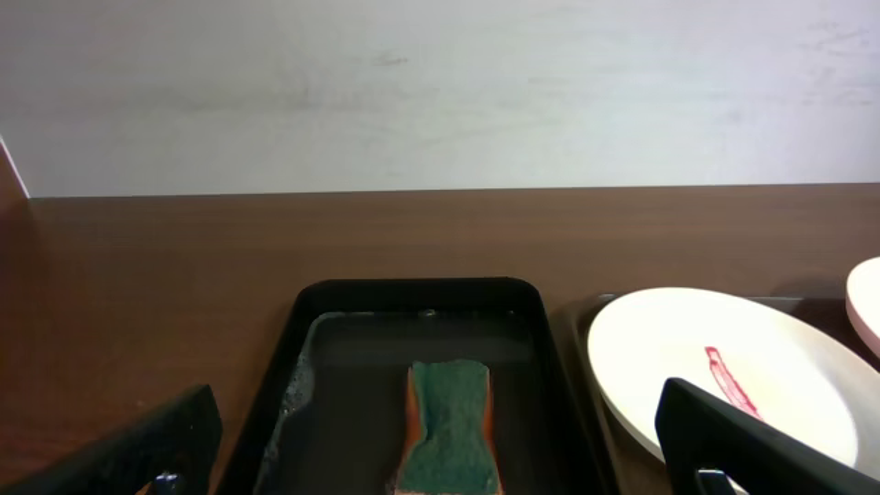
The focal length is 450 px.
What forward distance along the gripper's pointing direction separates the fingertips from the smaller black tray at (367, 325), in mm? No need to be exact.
230 millimetres

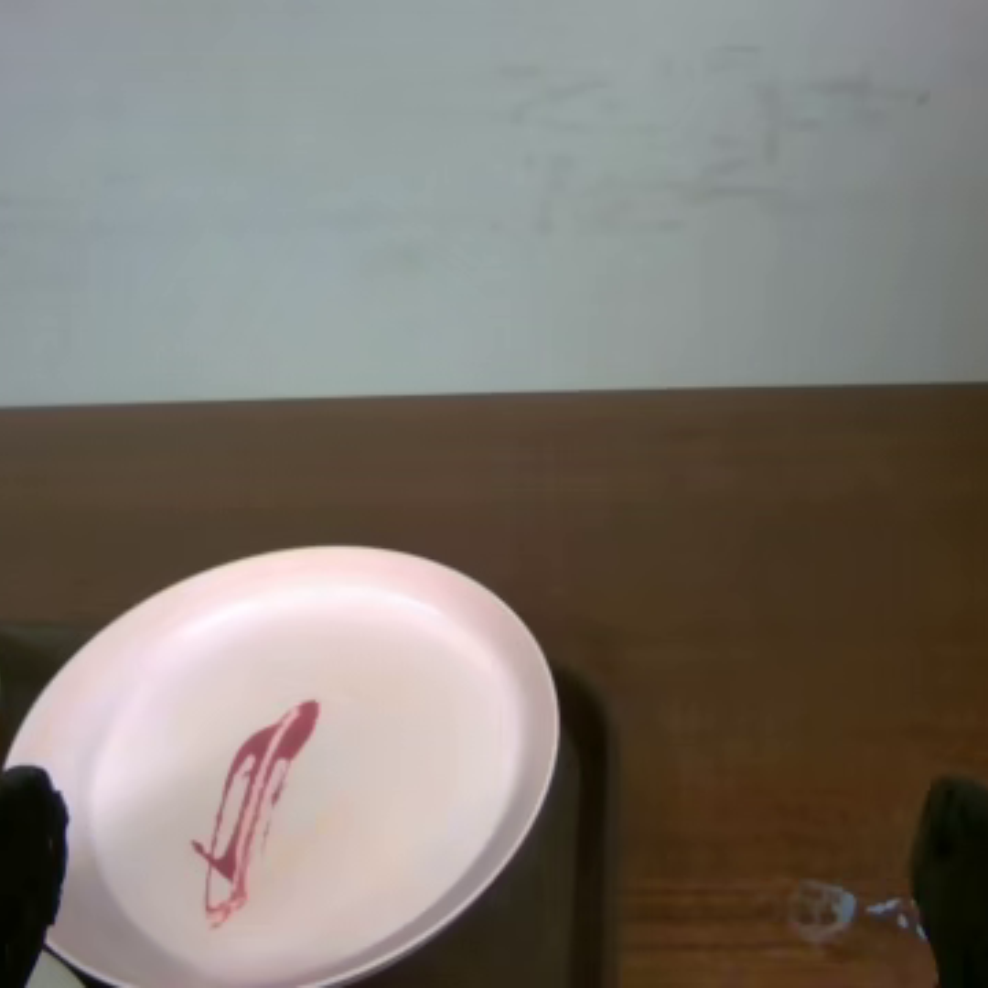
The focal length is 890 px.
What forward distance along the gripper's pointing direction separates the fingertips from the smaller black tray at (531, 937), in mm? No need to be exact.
114 millimetres

